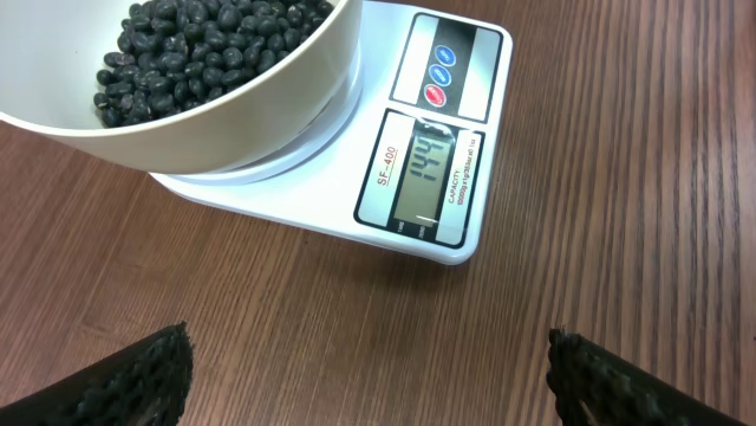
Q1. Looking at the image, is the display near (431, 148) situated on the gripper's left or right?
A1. right

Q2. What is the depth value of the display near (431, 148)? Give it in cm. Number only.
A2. 20.4

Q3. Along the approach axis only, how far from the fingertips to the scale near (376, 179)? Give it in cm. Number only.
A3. 11.5

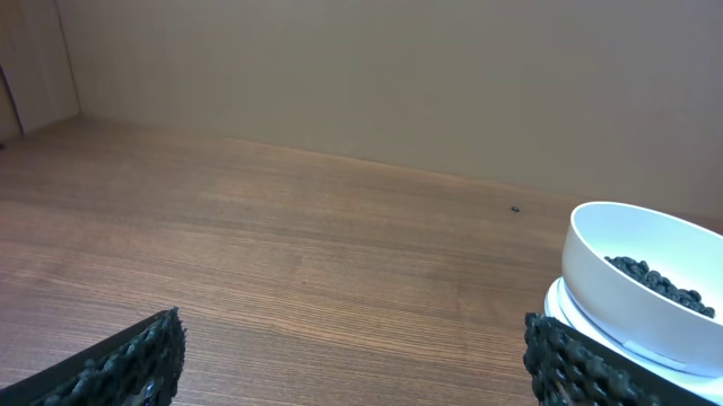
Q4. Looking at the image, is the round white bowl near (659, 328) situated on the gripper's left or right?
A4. right

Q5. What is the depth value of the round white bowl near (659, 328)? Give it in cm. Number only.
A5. 24.2

